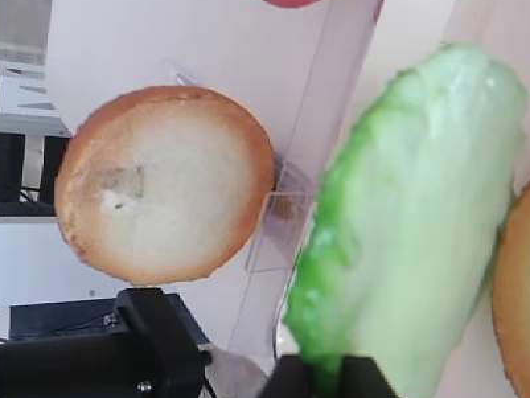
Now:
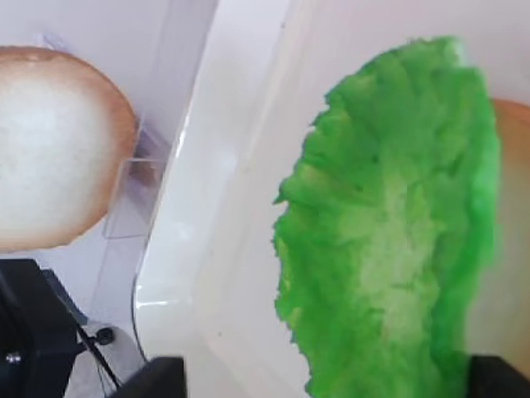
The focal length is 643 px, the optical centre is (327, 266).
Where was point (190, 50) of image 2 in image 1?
[332, 82]
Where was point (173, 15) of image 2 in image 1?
[314, 48]
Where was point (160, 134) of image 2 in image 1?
[298, 167]
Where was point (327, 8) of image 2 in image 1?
[487, 32]
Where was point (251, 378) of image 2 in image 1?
out of view
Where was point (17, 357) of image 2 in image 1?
[148, 386]
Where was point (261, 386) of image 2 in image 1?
out of view
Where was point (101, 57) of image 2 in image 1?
[236, 93]
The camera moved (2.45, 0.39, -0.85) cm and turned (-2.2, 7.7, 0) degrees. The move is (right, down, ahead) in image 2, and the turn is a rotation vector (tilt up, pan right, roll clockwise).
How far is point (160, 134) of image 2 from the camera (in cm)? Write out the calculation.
Match in image 1: (298, 167)
Lens distortion: small
Corrected for the turn = (298, 167) rotated by (2.2, -7.7, 0) degrees = (210, 140)
Parallax in x = 210 - 160 = 50 px
Pixels from centre = 210 - 327 = -117 px
Depth = (focal length * move right - pixels from centre * move ahead) / parallax = (643 * 2.45 - (-117) * (-0.85)) / 50 = (1575.35 - 99.45) / 50 = 1475.9 / 50 = 29.5 cm
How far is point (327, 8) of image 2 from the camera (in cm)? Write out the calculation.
Match in image 1: (487, 32)
Lens distortion: small
Corrected for the turn = (487, 32) rotated by (2.2, -7.7, 0) degrees = (399, 10)
Parallax in x = 399 - 327 = 72 px
Pixels from centre = 399 - 327 = 72 px
Depth = (focal length * move right - pixels from centre * move ahead) / parallax = (643 * 2.45 - 72 * (-0.85)) / 72 = (1575.35 - (-61.2)) / 72 = 1636.55 / 72 = 22.7 cm
